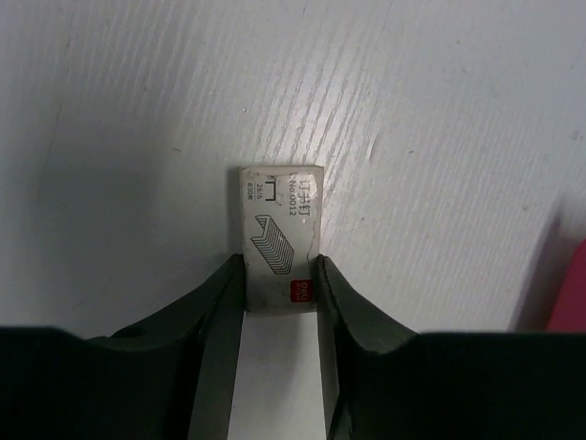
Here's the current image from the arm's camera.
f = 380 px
From the viewpoint of this photo, the surface at (x=424, y=182) is 16.0 cm away.
For the surface at (x=280, y=209) versus the surface at (x=547, y=296), the deeper object is the surface at (x=547, y=296).
The depth of the surface at (x=548, y=275) exceeds that of the surface at (x=439, y=22) by 3.3 cm.
